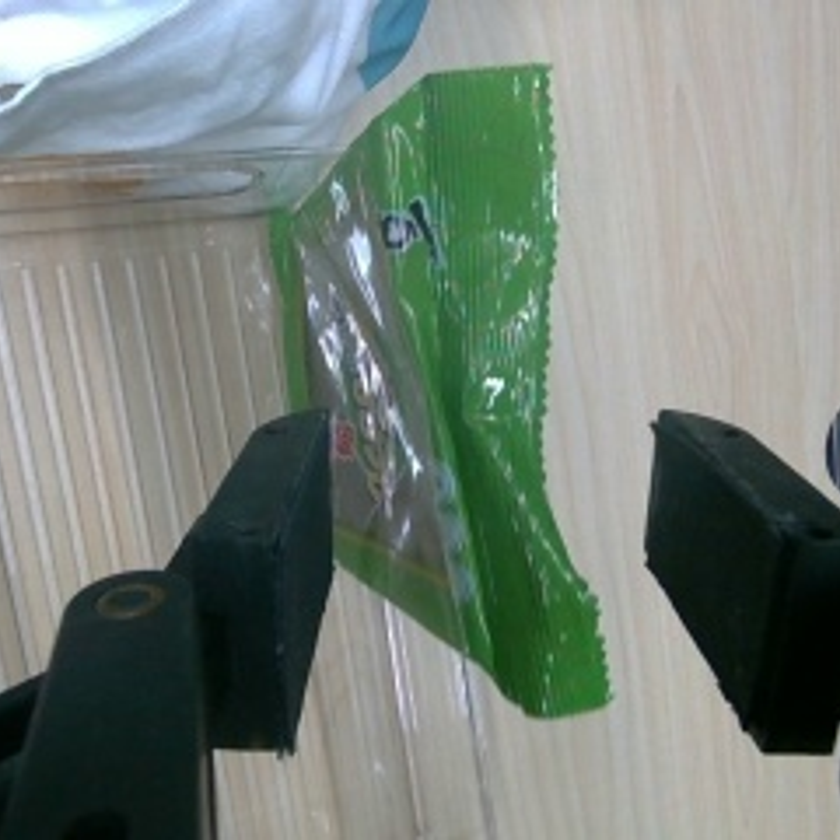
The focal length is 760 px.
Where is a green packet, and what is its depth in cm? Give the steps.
Location: (414, 246)
Endpoints: (404, 95), (458, 649)
Apparent span = sqrt((458 - 404)^2 + (649 - 95)^2) = 557 px
Physical span: about 10.4 cm
Depth = focal length * physical span / apparent span = 760 * 10.4 / 557 = 14.2 cm
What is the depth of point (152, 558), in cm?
25.8
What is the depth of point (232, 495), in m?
0.080
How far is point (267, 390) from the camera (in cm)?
26.6
